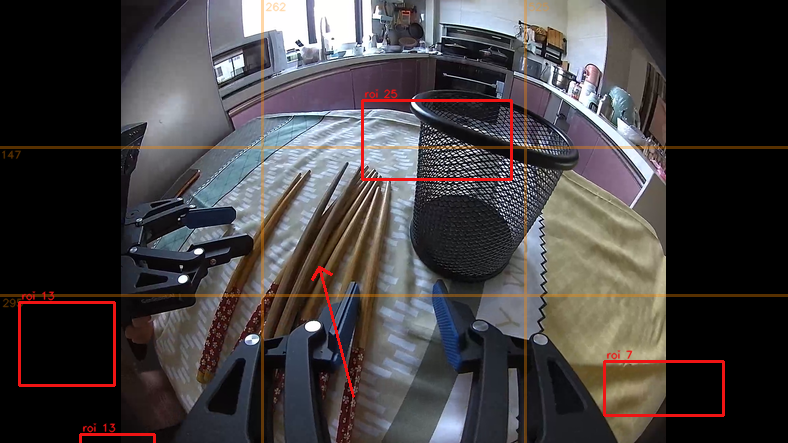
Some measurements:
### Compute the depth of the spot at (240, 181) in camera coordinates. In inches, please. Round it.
8 inches

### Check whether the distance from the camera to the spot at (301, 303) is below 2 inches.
nope

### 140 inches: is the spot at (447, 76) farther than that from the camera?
nope

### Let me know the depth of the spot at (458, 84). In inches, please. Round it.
69 inches

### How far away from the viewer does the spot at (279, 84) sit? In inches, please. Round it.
22 inches

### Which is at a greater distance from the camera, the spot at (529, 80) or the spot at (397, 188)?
the spot at (529, 80)

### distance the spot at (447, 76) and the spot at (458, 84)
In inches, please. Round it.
6 inches

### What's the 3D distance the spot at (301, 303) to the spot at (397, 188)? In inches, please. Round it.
5 inches

